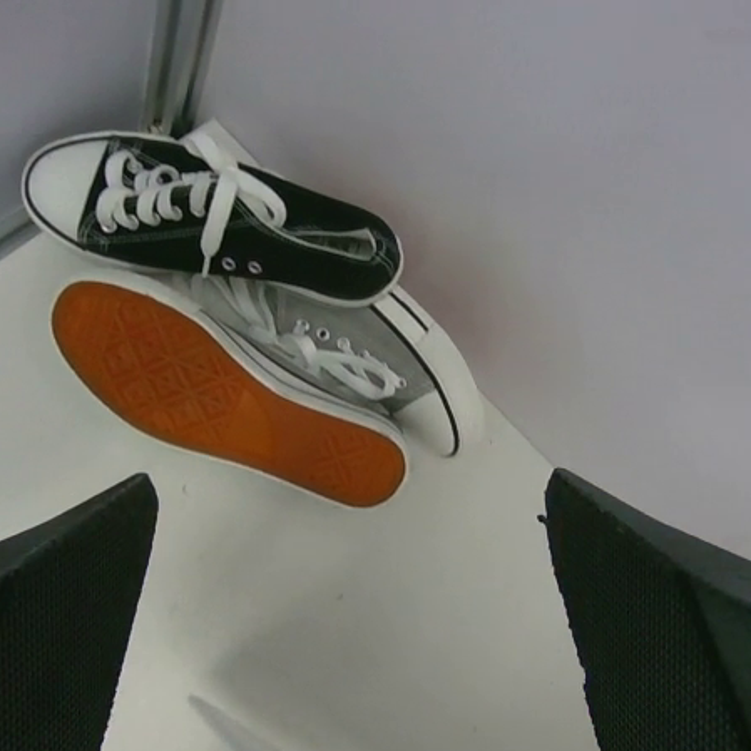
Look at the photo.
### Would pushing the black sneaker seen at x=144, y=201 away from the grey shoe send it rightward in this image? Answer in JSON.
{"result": "no"}

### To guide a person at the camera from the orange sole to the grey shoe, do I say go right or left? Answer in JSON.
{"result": "right"}

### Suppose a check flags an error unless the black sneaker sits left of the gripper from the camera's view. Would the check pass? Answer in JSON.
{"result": "yes"}

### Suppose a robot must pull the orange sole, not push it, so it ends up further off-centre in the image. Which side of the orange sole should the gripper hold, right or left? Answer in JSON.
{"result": "left"}

